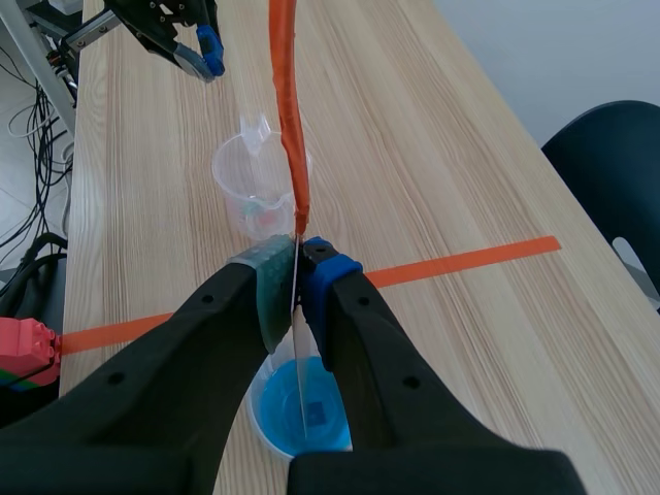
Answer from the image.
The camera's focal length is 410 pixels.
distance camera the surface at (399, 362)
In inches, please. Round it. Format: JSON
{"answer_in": 3}

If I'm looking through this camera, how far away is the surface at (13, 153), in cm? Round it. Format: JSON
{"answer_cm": 138}

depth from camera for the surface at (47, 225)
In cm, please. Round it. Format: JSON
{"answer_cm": 120}

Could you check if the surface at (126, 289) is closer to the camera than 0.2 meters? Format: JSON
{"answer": false}

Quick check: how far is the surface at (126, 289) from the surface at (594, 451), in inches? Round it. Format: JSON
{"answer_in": 18}

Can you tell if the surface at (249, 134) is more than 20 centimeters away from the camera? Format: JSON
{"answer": true}

